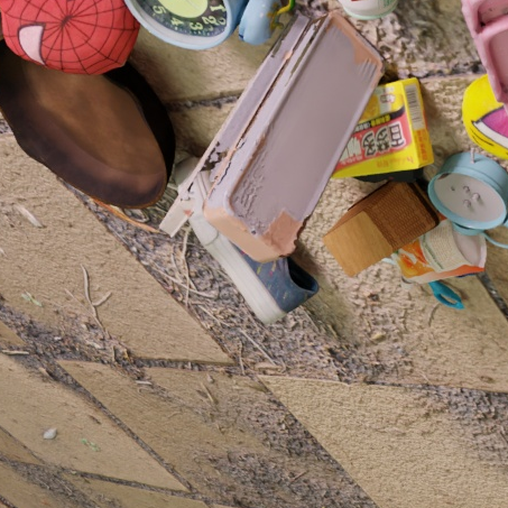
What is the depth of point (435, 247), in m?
1.009
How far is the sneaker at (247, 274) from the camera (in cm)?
112.8
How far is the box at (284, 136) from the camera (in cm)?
82.0
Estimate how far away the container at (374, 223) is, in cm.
99.8
